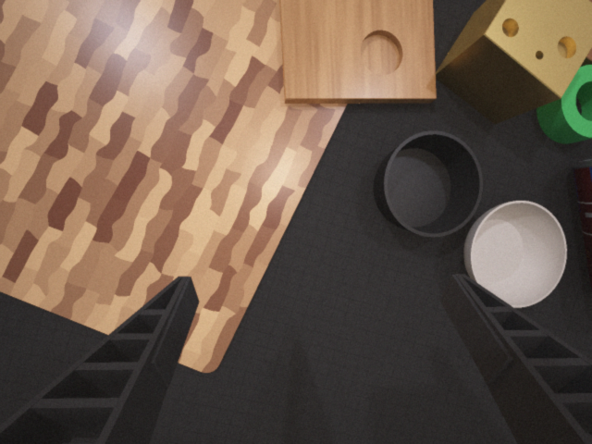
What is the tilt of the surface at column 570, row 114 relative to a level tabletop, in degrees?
0 deg.

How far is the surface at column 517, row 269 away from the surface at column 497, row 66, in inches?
6.3 inches.

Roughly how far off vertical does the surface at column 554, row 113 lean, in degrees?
0 deg.

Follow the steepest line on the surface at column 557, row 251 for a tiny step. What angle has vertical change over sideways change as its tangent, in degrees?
75 deg.

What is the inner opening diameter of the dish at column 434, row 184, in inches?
2.8 inches.

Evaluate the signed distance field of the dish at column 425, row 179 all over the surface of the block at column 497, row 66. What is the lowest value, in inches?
1.9 inches.

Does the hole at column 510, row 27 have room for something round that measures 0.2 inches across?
Yes.

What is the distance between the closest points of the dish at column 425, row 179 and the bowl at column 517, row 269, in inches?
0.3 inches.

